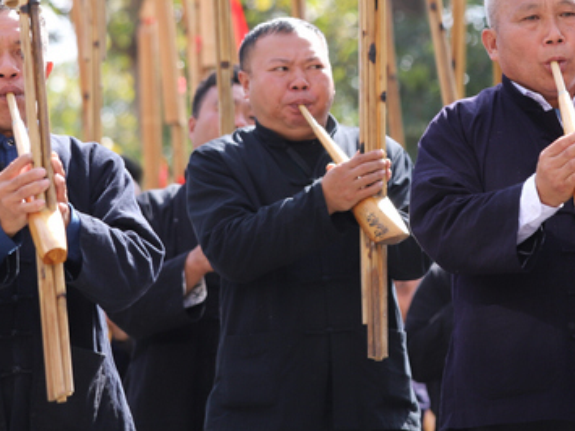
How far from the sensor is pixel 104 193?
7.00 metres

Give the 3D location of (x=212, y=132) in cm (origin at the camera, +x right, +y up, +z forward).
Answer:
(-22, 25, 952)

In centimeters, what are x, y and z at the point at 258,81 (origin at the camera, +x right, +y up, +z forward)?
(-7, 32, 764)

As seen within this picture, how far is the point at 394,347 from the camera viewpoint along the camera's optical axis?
23.3 ft

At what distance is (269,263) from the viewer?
6.89m

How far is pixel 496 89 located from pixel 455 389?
0.74 m

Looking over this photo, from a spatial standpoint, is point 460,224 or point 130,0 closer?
point 460,224

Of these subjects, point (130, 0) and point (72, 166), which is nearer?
point (72, 166)

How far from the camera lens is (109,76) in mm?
35098

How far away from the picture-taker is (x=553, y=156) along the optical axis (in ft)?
19.1

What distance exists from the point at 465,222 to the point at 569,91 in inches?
23.3

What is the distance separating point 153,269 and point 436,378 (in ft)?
9.28

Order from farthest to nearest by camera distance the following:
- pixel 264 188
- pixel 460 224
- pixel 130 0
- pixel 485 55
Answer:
pixel 130 0, pixel 485 55, pixel 264 188, pixel 460 224

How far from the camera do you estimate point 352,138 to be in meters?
7.74

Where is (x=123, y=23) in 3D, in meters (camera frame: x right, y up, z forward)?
(-1.25, 1.46, 24.66)

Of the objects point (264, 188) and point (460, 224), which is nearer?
point (460, 224)

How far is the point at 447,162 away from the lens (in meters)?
6.52

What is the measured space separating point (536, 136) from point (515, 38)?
0.23 meters

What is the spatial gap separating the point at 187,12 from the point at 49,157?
4940mm

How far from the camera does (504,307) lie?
6.23 meters

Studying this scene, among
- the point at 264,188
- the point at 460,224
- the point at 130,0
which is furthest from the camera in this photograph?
the point at 130,0

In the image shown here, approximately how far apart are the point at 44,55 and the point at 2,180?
42 centimetres

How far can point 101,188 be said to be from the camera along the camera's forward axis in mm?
7062
